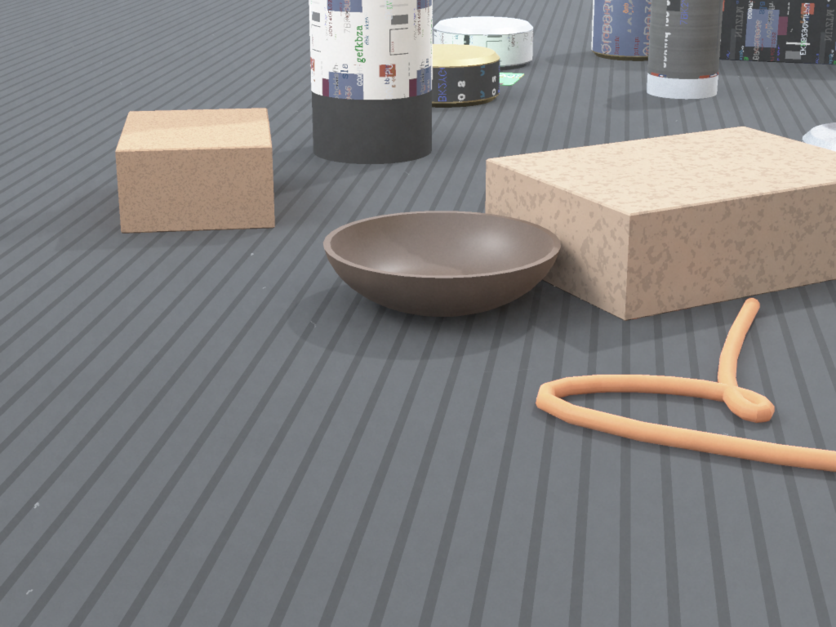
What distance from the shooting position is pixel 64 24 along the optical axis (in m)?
1.47

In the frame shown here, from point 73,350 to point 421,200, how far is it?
275mm

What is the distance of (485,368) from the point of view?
1.817 ft

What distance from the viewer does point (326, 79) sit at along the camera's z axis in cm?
87.3

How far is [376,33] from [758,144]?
254mm

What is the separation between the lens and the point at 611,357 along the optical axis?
0.56 meters

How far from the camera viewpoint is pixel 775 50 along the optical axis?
48.67 inches

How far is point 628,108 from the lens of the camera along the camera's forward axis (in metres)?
1.04

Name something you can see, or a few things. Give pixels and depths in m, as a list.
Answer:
- can (491, 35): 1.187 m
- bowl (442, 255): 0.664 m

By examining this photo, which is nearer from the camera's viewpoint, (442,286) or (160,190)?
(442,286)

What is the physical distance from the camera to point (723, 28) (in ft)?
4.08

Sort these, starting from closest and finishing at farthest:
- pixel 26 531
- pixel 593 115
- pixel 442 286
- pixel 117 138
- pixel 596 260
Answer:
pixel 26 531 < pixel 442 286 < pixel 596 260 < pixel 117 138 < pixel 593 115

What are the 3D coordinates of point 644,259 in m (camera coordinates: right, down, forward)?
(0.095, -0.023, 0.600)

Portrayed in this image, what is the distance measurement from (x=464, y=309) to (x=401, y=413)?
0.09 meters

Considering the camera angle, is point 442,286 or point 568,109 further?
point 568,109

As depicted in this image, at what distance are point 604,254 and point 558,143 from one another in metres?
0.34

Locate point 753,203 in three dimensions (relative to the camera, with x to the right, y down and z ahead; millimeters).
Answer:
(145, -48, 620)

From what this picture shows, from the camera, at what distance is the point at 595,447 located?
0.48 m
